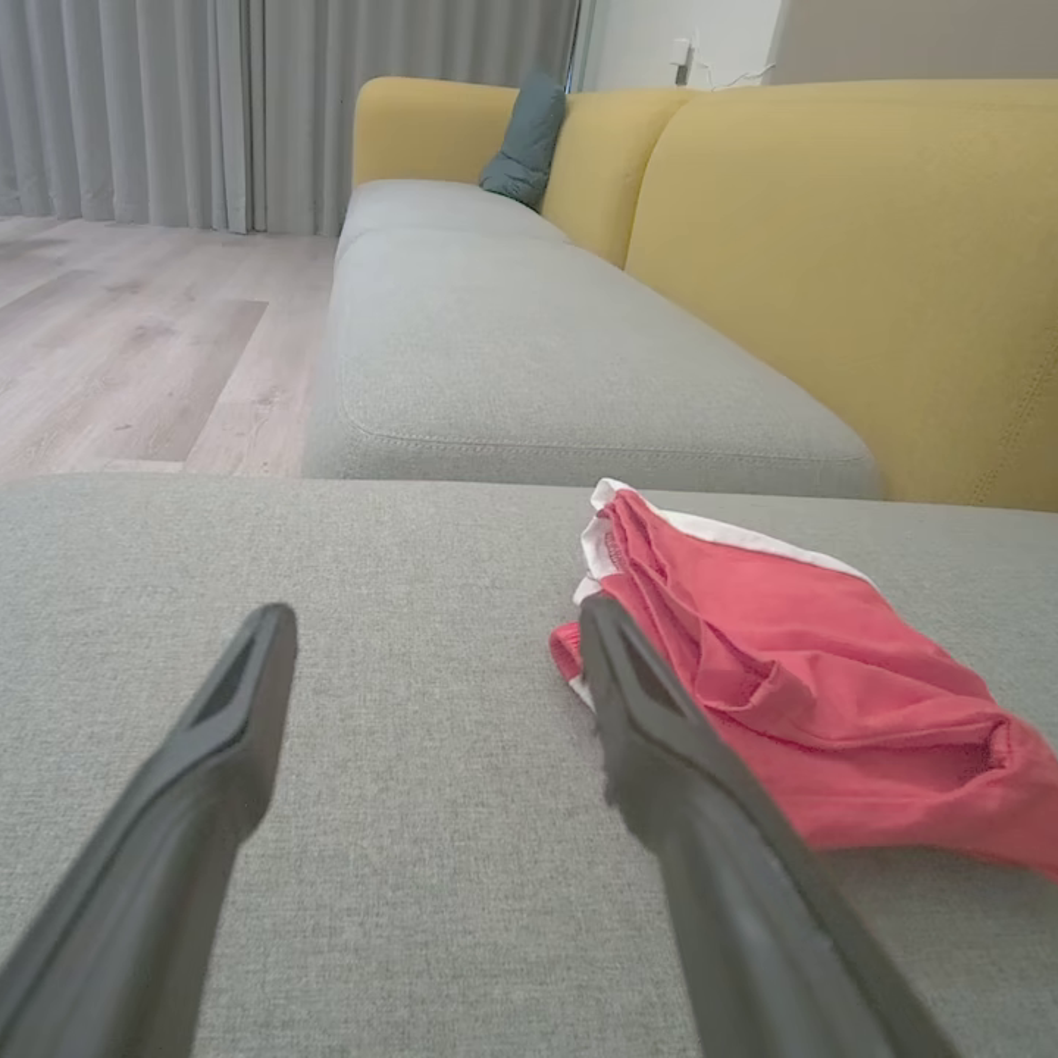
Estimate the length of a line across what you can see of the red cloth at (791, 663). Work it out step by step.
Real size ≈ 18.9 cm
Edges: (605, 486), (1001, 862)
Apparent size = √((1001 − 605)² + (862 − 486)²) = 546 px
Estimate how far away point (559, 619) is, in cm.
33.5
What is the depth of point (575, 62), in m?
3.082
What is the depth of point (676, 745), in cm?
7.7
